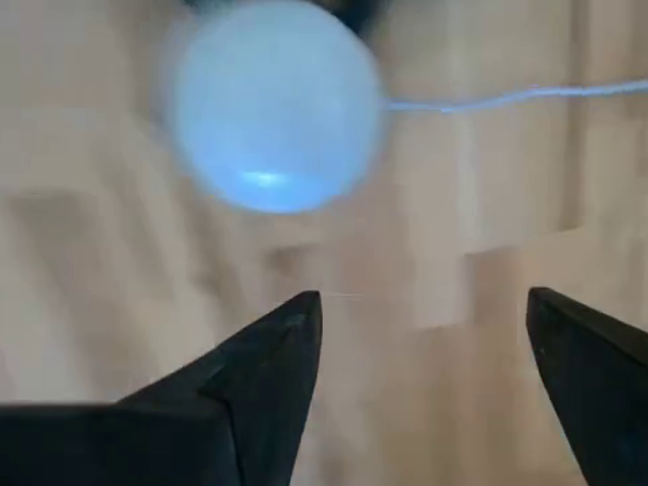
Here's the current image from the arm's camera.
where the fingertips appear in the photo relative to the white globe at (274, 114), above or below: below
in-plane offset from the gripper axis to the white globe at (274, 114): 3.8 centimeters left, then 4.8 centimeters up
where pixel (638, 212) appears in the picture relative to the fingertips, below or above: above
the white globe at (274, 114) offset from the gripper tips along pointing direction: 1.6 centimeters
